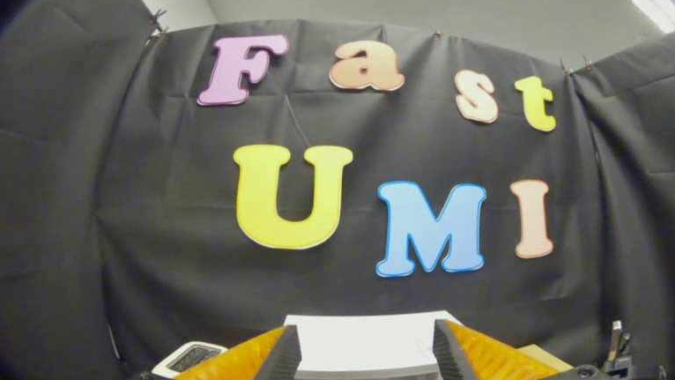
distance from camera to point column 569, row 145 (millimeters)? Leave out the unit.
886
Next: point column 437, row 8 or point column 164, row 197, which is closer to the camera?
point column 164, row 197
Find the depth of point column 337, row 103. [millimeters] Leave out the unit.
880
the depth at point column 327, row 125 (millimeters)? Leave out the unit.
864
Tell me how far it is between point column 437, row 8 and point column 327, row 125. [millimeters] Leave out the unit.
1902
At what distance from the camera does point column 140, row 204 appear (millimeters)? Leave out the unit.
732
Give me the range from the camera to point column 188, row 172. [millimeters] Leave out the unit.
787
Roughly how far is point column 337, row 103 from point column 188, row 172 in the actual scene (millimeters)? Leave out the unit.
536
